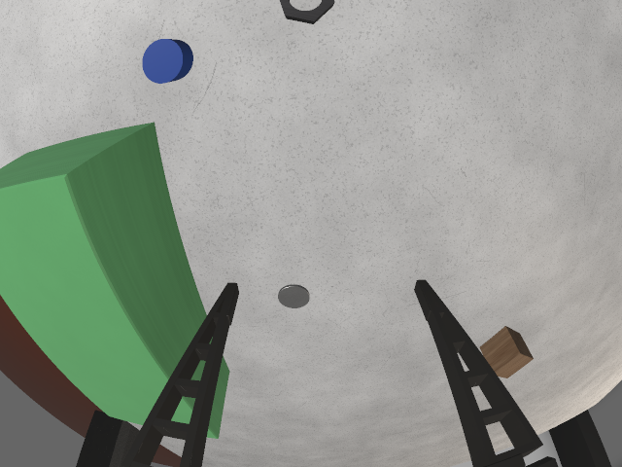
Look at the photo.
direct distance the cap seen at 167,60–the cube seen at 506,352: 29.1 centimeters
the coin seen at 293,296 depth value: 17.4 centimeters
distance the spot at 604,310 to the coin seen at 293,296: 36.6 centimeters
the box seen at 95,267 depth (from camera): 8.3 centimeters
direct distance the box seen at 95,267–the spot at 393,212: 13.4 centimeters
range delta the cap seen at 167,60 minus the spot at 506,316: -10.6 centimeters
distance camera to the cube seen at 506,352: 19.2 centimeters
